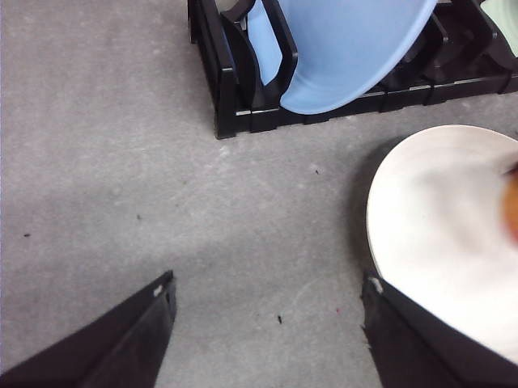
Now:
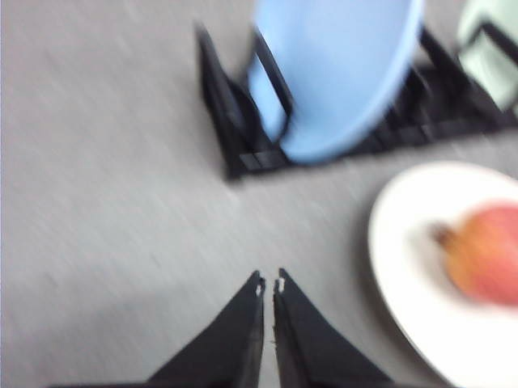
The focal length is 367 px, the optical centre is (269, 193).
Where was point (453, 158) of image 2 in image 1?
[463, 120]
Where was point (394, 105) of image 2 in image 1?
[406, 56]
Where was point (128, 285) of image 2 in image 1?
[115, 243]
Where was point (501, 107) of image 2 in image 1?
out of view
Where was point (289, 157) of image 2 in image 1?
[289, 113]
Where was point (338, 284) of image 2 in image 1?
[331, 250]
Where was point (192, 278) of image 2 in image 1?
[181, 238]
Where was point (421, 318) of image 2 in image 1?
[411, 287]
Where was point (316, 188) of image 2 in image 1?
[315, 147]
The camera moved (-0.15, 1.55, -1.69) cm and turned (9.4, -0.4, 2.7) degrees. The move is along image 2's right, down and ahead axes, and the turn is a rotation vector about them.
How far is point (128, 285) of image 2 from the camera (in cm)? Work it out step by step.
In image 1: (115, 243)
Lens distortion: small
With the camera's turn undone = (115, 243) rotated by (-9.4, 0.4, -2.7) degrees = (116, 314)
Disparity in y = 314 - 285 = 29 px
Pixels from centre = 314 - 193 = 121 px
Depth = (focal length * move down - pixels from centre * move ahead) / disparity = (367 * 1.55 - 121 * (-1.69)) / 29 = (568.85 - (-204.49)) / 29 = 773.34 / 29 = 26.7 cm
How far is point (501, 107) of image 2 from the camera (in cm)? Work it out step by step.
In image 1: out of view, so can't triangulate
Estimated depth: about 40.7 cm
